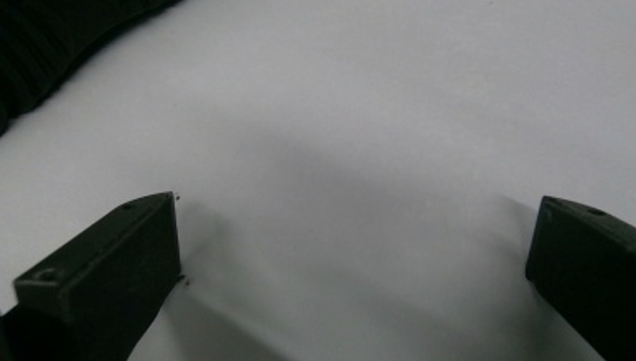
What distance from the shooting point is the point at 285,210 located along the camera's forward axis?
0.356 ft

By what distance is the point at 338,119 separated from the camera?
0.122 metres

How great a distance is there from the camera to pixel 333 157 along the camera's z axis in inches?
4.58

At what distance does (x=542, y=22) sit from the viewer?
0.143m

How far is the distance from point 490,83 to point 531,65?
0.77 inches

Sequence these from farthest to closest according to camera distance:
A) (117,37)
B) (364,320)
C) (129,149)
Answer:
1. (117,37)
2. (129,149)
3. (364,320)

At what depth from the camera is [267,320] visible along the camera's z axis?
9.5 centimetres

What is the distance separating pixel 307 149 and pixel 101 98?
7.7 centimetres

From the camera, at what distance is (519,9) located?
0.146m

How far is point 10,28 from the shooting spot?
10.3 cm

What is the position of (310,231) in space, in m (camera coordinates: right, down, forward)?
(-0.002, 0.015, 0.106)

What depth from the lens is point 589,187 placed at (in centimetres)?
11.1

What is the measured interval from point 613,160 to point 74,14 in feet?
0.593

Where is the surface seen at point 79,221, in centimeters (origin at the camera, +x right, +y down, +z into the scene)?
(-6.9, 1.2, 10.2)

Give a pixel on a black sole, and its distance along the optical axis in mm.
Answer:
(23, 55), 107 mm

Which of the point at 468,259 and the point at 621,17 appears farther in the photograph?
the point at 621,17

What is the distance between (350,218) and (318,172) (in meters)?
0.018

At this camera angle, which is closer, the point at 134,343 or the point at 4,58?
the point at 134,343
